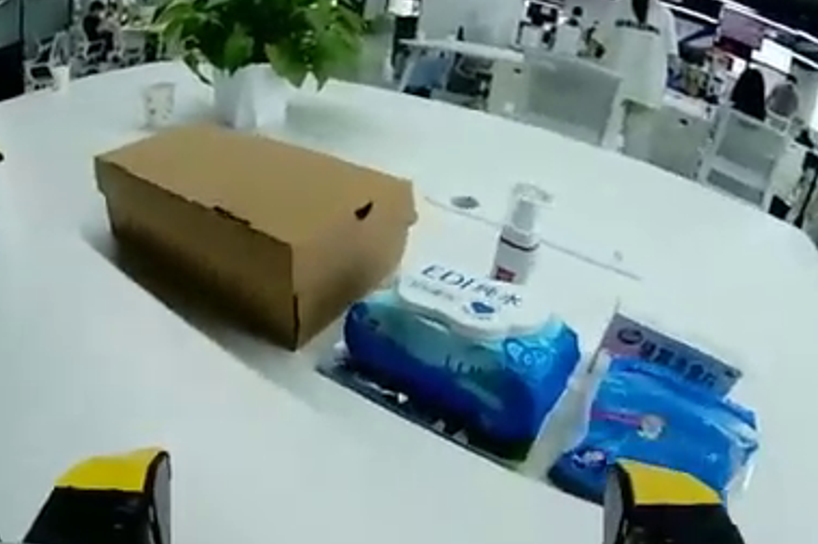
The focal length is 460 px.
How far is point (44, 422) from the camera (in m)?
0.228
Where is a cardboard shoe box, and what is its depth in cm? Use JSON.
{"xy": [281, 229], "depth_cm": 29.6}
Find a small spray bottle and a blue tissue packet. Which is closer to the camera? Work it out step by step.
Small spray bottle: at (516, 255), depth ≈ 33.5 cm
Blue tissue packet: at (447, 337), depth ≈ 27.2 cm
Compare the depths: 27.2 < 33.5
Closer: blue tissue packet
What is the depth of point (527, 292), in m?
0.300
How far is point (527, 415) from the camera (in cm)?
24.8
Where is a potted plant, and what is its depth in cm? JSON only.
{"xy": [266, 31], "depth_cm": 68.3}
